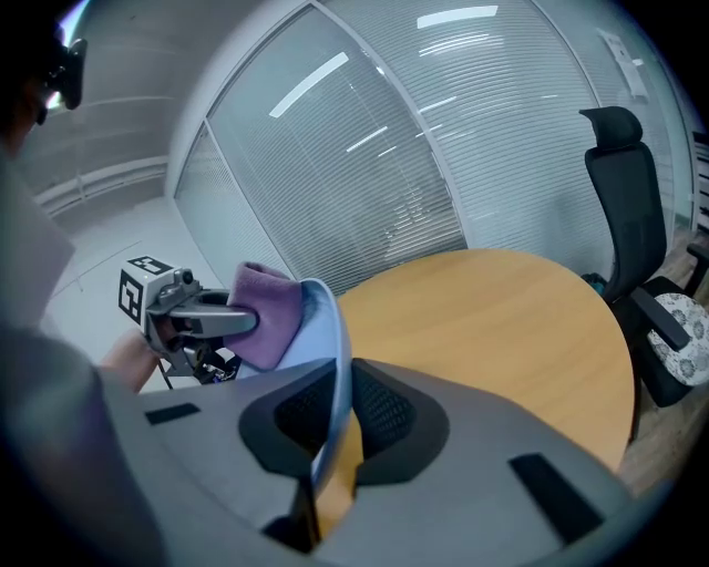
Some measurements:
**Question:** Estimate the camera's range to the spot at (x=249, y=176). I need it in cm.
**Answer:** 89.4 cm

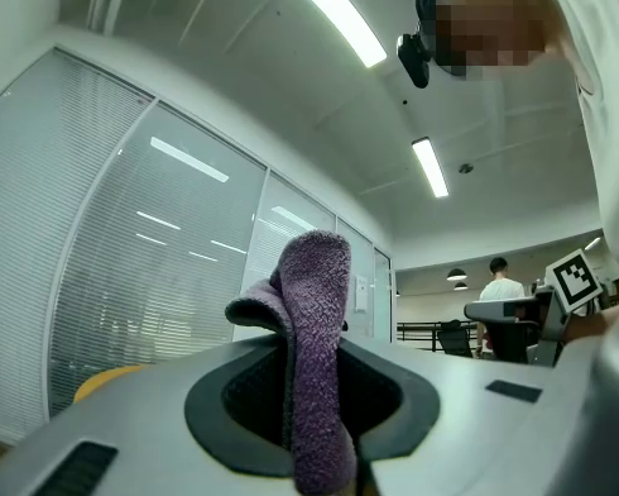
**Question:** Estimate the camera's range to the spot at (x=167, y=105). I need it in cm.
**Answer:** 100.1 cm

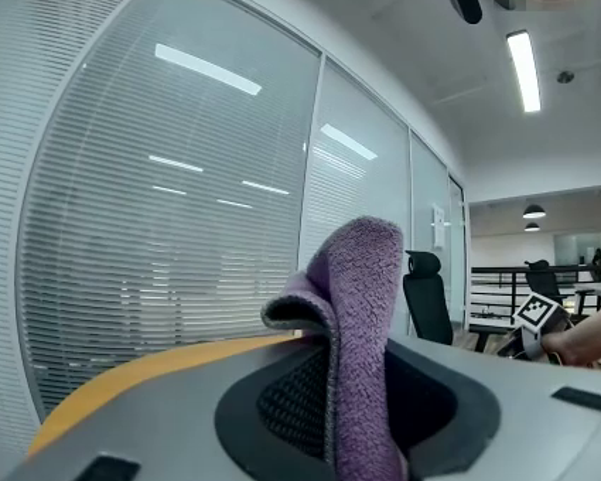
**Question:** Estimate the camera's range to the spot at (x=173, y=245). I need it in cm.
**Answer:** 73.9 cm

